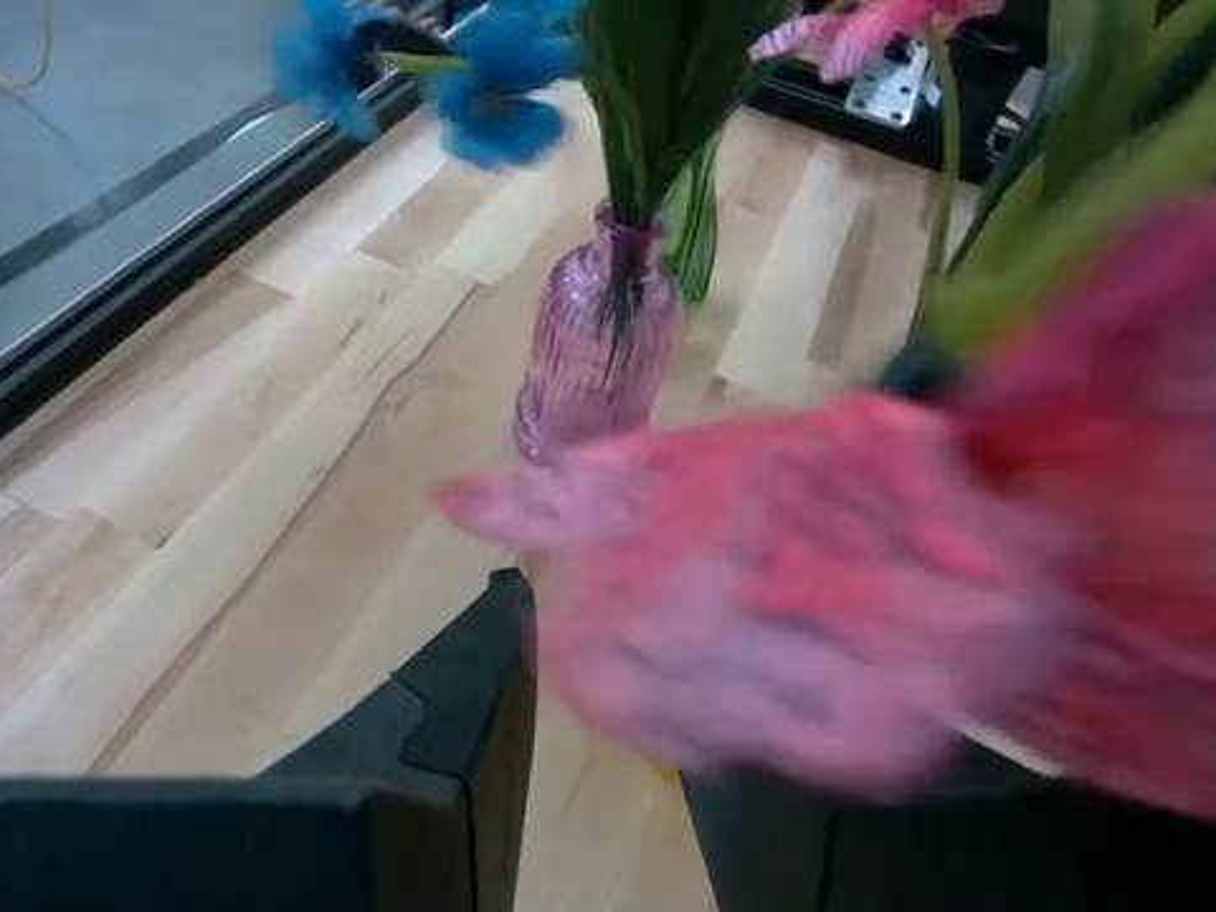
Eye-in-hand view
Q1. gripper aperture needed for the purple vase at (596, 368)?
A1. Maybe 5.8 centimetres.

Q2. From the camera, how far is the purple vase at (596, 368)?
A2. Looks like 34.2 centimetres.

